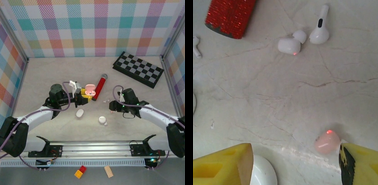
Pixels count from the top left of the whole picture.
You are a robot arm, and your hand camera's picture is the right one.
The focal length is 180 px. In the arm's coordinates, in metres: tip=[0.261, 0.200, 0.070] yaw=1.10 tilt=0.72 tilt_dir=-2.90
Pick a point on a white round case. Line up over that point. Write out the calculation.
White round case: at (261, 175)
Where the gripper would land: (329, 133)
Error right in the picture ≈ -0.064 m
Error up in the picture ≈ -0.042 m
Picture right, in the arm's axes = (cos(yaw), sin(yaw)) = (cos(1.10), sin(1.10)) = (0.454, 0.891)
Picture up, in the arm's axes = (-sin(yaw), cos(yaw)) = (-0.891, 0.454)
Move = error right × picture right + error up × picture up = -0.064 × (0.454, 0.891) + (-0.042) × (-0.891, 0.454) = (0.008, -0.076) m
Target = tip + move = (0.261, 0.200) + (0.008, -0.076) = (0.269, 0.124) m
Distance to move = √(0.008² + (-0.076)²) = 0.076 m
Lined up to begin with (within 0.02 m)? 0.076 ≥ 0.02, so no
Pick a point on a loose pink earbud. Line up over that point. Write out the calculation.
Loose pink earbud: at (327, 141)
Where the gripper would land: (329, 133)
Error right in the picture ≈ -0.002 m
Error up in the picture ≈ -0.005 m
Picture right, in the arm's axes = (cos(yaw), sin(yaw)) = (cos(1.10), sin(1.10)) = (0.454, 0.891)
Picture up, in the arm's axes = (-sin(yaw), cos(yaw)) = (-0.891, 0.454)
Move = error right × picture right + error up × picture up = -0.002 × (0.454, 0.891) + (-0.005) × (-0.891, 0.454) = (0.004, -0.004) m
Target = tip + move = (0.261, 0.200) + (0.004, -0.004) = (0.265, 0.196) m
Distance to move = √(0.004² + (-0.004)²) = 0.006 m
Lined up to begin with (within 0.02 m)? 0.006 < 0.02, so yes
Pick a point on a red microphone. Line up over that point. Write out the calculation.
Red microphone: at (234, 4)
Where the gripper would land: (329, 133)
Error right in the picture ≈ -0.081 m
Error up in the picture ≈ 0.117 m
Picture right, in the arm's axes = (cos(yaw), sin(yaw)) = (cos(1.10), sin(1.10)) = (0.454, 0.891)
Picture up, in the arm's axes = (-sin(yaw), cos(yaw)) = (-0.891, 0.454)
Move = error right × picture right + error up × picture up = -0.081 × (0.454, 0.891) + 0.117 × (-0.891, 0.454) = (-0.141, -0.019) m
Target = tip + move = (0.261, 0.200) + (-0.141, -0.019) = (0.120, 0.181) m
Distance to move = √((-0.141)² + (-0.019)²) = 0.142 m
Lined up to begin with (within 0.02 m)? 0.142 ≥ 0.02, so no
